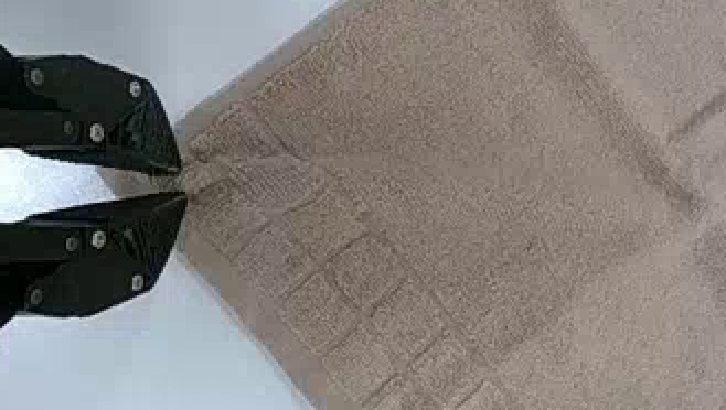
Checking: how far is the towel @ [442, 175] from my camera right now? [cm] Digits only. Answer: 22.2
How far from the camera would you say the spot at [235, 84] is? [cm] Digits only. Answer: 20.2
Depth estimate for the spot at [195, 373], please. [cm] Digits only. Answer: 20.1
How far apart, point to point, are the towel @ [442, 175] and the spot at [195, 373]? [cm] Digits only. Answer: 13.8
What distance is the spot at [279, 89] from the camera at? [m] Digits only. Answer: 0.206
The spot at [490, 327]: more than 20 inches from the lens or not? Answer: Nope.
